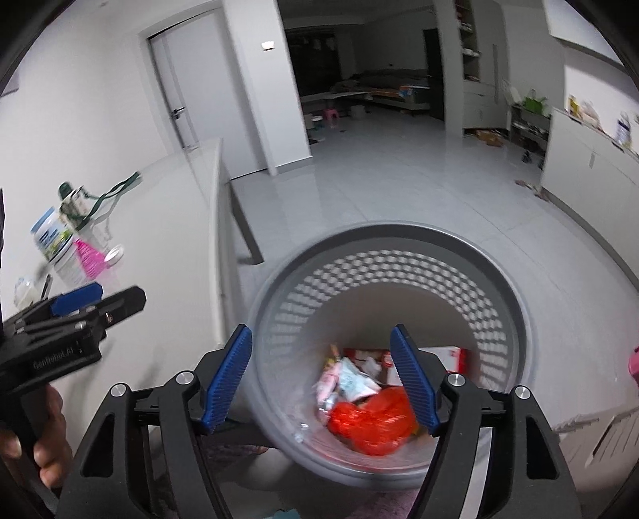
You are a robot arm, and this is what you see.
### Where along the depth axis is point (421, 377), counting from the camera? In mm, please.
77

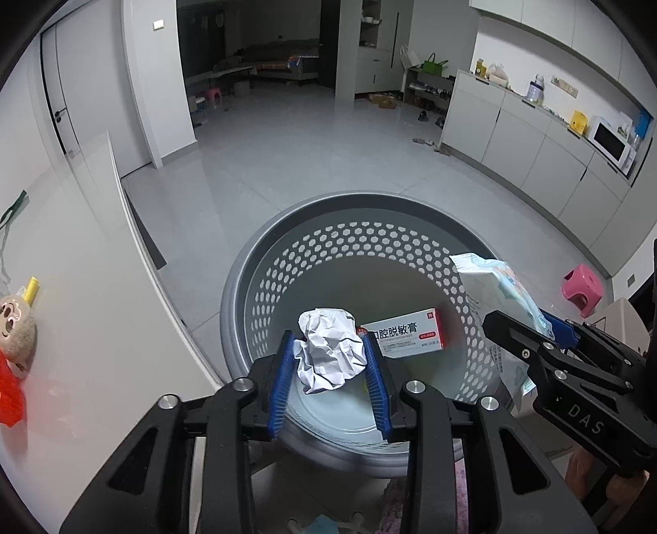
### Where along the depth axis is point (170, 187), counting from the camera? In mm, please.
1500

